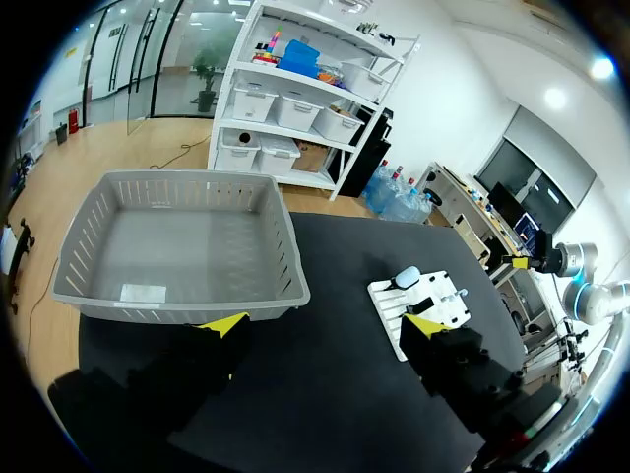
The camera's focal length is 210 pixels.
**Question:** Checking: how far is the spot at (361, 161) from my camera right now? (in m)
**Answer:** 1.82 m

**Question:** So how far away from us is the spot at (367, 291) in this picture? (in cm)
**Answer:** 37 cm

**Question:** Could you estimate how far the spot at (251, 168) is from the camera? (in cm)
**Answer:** 151 cm

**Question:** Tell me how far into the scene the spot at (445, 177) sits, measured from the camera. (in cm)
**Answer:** 276 cm

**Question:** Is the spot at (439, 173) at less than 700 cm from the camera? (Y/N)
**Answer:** Y

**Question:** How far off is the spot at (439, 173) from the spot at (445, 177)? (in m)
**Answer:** 0.11 m

